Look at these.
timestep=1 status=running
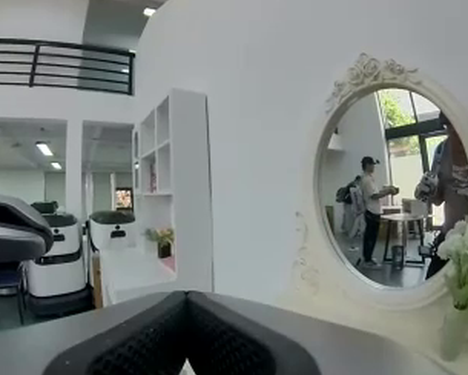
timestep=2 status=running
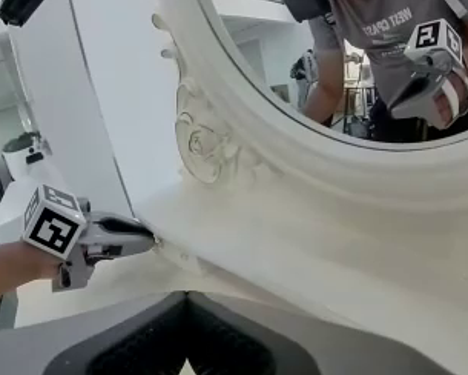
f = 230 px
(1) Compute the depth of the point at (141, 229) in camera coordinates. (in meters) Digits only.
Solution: 0.38
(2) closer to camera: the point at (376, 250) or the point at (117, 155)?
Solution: point at (376, 250)
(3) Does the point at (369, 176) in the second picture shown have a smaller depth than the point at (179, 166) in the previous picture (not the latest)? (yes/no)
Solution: yes
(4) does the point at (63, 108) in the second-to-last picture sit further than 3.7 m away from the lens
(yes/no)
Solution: no
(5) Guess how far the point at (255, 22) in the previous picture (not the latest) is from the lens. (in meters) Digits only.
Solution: 1.02
